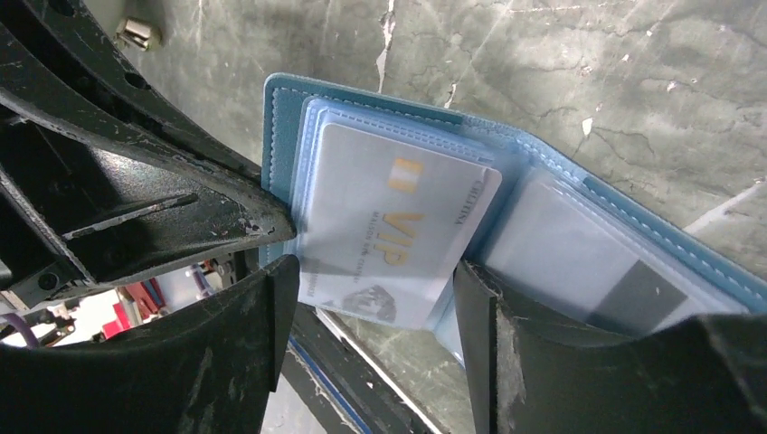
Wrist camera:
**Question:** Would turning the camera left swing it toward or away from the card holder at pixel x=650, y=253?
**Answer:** away from

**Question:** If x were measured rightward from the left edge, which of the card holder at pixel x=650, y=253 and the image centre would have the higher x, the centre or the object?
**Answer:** the object

